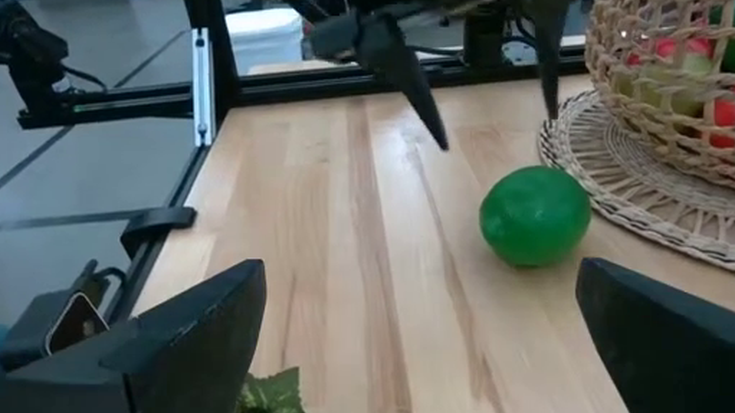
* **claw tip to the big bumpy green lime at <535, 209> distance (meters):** 0.21
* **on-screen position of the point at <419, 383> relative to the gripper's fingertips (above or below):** below
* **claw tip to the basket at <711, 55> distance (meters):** 0.31
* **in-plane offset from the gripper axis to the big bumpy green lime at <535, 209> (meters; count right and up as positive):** [0.09, -0.06]
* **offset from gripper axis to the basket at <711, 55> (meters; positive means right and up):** [0.21, 0.04]
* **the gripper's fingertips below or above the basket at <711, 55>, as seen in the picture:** below
